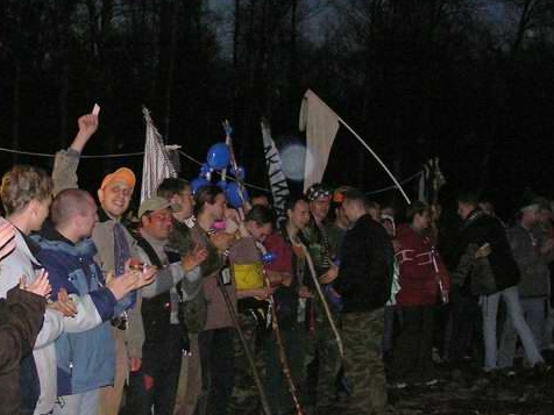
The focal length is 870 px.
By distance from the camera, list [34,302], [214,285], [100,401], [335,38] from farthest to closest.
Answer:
[335,38] → [214,285] → [100,401] → [34,302]

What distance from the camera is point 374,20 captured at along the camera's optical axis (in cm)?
2877

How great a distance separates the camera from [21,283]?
13.1ft

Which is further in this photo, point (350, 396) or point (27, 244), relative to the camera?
point (350, 396)

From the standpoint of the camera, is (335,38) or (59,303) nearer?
(59,303)

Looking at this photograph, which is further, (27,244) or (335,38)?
(335,38)

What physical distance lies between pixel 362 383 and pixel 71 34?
18462 mm

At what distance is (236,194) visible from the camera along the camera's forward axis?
9453 mm

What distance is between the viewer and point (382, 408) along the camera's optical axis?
8022 millimetres

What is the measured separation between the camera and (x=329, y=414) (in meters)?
8.31

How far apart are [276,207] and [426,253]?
1786 mm

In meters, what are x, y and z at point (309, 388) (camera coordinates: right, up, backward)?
(0.34, -1.96, -9.44)

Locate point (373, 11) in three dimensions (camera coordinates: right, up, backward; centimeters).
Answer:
(313, 645, -2872)

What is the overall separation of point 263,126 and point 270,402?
3.37 m

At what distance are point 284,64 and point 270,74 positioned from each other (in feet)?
4.75

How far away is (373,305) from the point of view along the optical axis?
789cm

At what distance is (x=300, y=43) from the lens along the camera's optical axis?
3024 centimetres

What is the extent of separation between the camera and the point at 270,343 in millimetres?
8012

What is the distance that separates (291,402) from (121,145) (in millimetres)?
18420

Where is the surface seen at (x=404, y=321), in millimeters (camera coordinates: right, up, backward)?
(1400, -1258, -9704)

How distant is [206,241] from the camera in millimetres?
7134

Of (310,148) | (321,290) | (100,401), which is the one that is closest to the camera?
(100,401)

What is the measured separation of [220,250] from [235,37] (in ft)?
73.6
